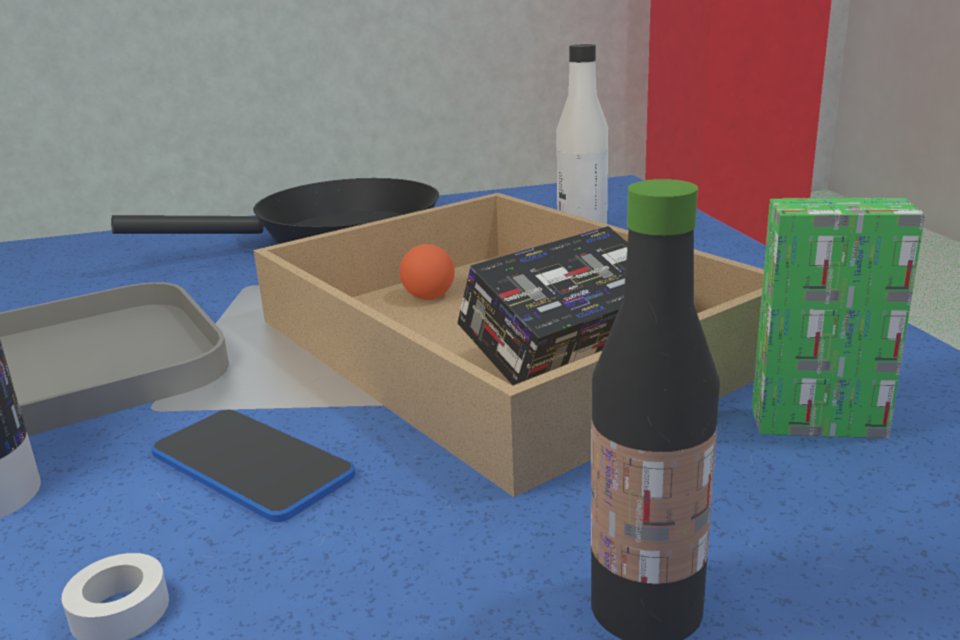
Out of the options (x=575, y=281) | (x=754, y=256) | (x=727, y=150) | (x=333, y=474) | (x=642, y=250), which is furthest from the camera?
(x=727, y=150)

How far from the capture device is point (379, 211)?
1211 mm

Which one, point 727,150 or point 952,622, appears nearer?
point 952,622

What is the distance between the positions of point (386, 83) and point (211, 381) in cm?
330.4

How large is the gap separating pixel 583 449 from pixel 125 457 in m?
0.335

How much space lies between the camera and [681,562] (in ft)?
1.378

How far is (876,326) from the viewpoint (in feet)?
1.898

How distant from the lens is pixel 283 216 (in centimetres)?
116.1

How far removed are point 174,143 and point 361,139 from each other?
81.1cm

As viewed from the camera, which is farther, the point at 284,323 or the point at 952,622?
the point at 284,323

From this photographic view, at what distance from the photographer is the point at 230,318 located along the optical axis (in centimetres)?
87.5

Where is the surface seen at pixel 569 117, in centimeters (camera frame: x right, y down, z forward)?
(10.2, -23.1, 98.0)

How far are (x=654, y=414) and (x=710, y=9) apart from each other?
9.901ft

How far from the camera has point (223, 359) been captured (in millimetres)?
754

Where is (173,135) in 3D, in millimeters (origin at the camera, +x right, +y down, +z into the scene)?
(-1331, -801, 3729)

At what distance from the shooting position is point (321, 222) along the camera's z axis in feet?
3.847

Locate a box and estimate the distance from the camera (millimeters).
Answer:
(545, 303), 678 millimeters

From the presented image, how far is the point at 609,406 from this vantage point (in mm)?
398
